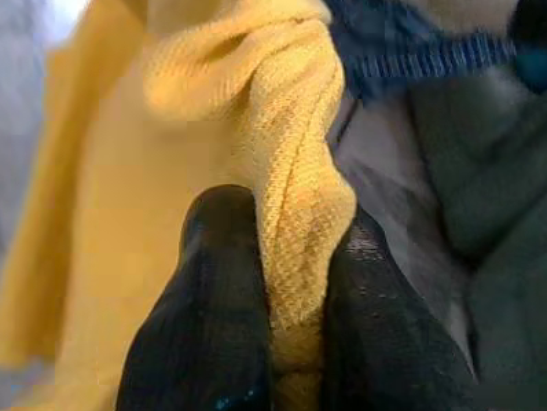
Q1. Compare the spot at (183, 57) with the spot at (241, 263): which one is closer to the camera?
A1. spot at (241, 263)

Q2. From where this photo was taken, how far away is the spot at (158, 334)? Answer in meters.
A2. 0.061

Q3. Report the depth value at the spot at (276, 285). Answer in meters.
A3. 0.068

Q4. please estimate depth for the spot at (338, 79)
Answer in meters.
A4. 0.084

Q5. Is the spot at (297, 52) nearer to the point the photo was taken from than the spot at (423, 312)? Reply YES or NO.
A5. NO

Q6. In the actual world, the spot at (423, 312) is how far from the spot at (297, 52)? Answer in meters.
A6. 0.043

